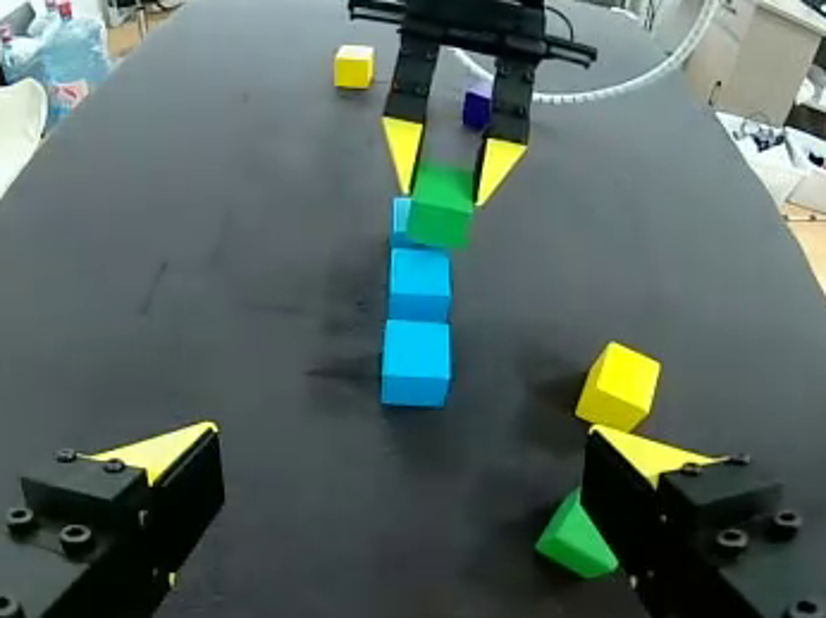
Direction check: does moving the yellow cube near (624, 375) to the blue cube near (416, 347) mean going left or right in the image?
Left.
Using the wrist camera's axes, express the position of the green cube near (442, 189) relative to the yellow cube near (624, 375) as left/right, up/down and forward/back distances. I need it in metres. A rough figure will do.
Left 0.09 m, up 0.09 m, forward 0.03 m.
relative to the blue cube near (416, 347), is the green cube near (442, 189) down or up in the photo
Up.
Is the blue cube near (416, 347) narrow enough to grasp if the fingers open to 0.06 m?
Yes.
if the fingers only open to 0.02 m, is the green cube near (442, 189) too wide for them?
Yes.
